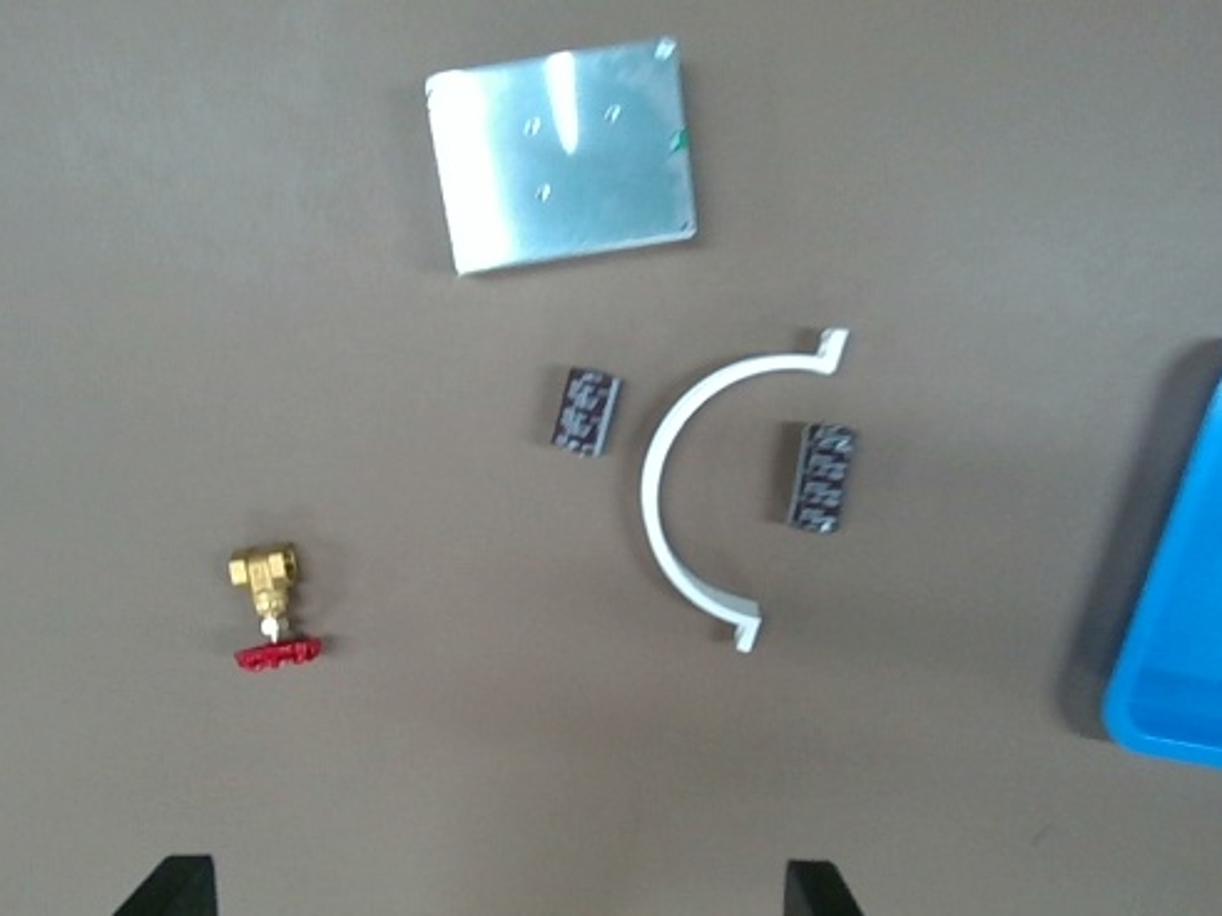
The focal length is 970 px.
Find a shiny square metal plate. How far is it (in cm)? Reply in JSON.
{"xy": [566, 145], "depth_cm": 50.5}
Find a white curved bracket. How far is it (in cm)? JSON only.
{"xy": [715, 601], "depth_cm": 58.9}
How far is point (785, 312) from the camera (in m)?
0.567
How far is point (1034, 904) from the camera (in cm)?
67.5
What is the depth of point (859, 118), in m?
0.539
